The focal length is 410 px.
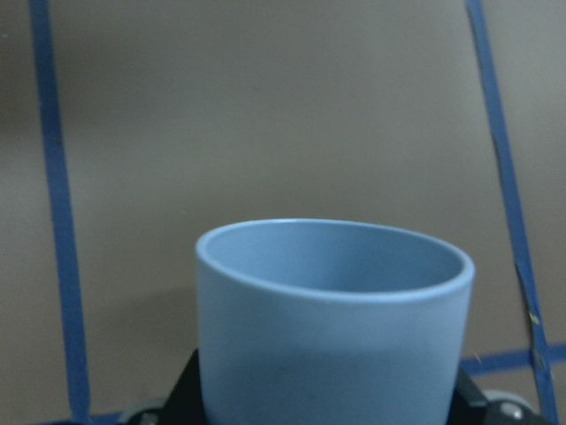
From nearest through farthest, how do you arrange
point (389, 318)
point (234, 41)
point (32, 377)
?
1. point (389, 318)
2. point (32, 377)
3. point (234, 41)

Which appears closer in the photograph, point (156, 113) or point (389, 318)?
point (389, 318)

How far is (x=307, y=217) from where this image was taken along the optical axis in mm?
212

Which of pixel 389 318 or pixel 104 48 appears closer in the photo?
pixel 389 318

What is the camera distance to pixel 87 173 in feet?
0.655

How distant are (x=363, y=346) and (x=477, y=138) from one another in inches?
6.90

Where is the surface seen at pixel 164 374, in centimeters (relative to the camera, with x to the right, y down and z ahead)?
(-5.8, 7.7, 19.7)

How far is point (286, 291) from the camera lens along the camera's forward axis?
0.314 ft

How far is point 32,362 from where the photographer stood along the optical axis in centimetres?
19.0

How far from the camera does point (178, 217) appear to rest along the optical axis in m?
0.204

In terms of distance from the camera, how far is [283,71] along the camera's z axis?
217 mm

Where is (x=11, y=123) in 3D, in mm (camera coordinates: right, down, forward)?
(-131, -44, 197)

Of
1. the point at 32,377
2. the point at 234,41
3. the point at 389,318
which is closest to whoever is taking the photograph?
the point at 389,318

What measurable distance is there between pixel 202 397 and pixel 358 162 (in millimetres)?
141

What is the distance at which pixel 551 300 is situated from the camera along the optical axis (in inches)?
8.91

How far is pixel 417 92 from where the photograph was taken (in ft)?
0.740

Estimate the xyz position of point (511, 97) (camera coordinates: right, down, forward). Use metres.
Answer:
(0.129, -0.066, 0.233)

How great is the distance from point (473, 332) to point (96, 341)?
191mm

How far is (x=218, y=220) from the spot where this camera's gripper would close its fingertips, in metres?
0.084

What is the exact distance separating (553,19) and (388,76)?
4.33 inches

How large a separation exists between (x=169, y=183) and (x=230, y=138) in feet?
0.126

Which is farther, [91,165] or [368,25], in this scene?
[368,25]

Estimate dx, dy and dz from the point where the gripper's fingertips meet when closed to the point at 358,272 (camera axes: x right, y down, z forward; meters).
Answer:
(0.018, -0.034, 0.006)

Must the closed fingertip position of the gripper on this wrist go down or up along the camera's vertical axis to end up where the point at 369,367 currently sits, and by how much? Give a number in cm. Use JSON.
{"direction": "up", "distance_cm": 2.2}

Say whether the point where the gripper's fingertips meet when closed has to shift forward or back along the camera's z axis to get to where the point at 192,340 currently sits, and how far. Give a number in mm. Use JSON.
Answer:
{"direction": "forward", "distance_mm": 40}

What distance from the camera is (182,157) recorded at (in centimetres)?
20.7

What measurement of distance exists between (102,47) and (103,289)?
0.120 meters
